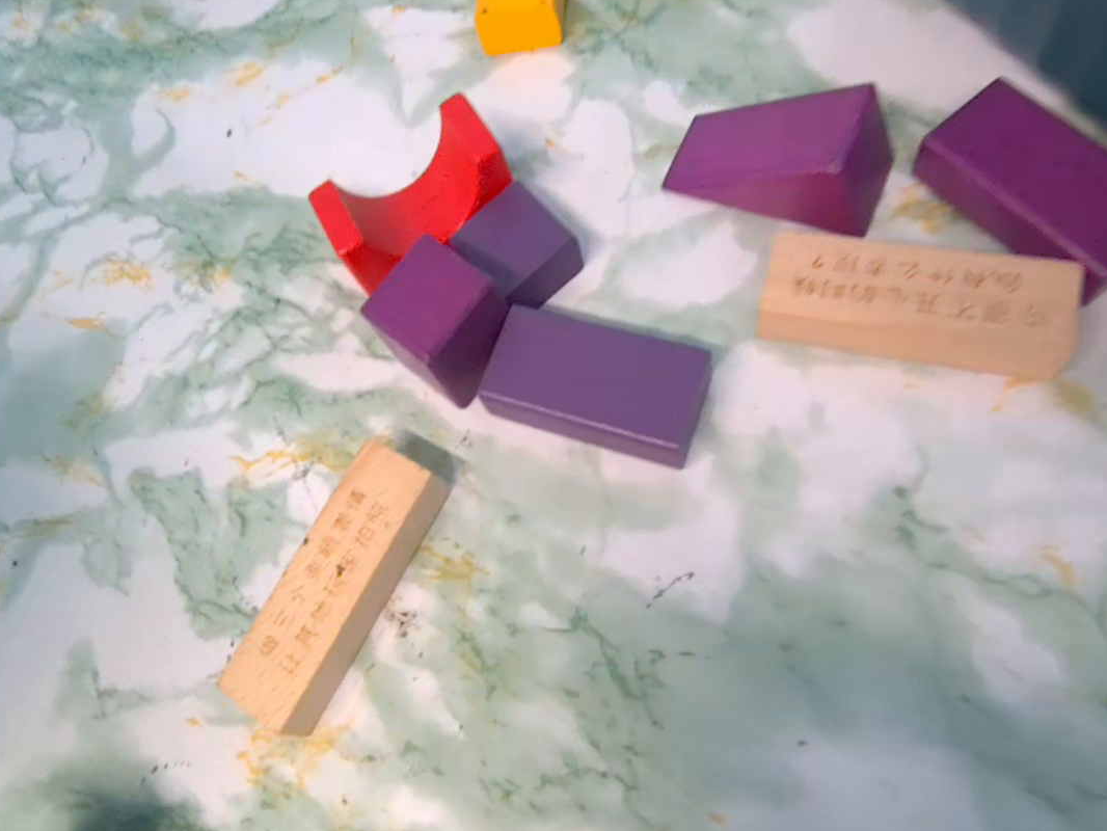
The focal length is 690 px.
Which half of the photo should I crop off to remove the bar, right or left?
right
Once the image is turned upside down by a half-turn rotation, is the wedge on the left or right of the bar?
right
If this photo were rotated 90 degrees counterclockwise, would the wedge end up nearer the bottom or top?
top
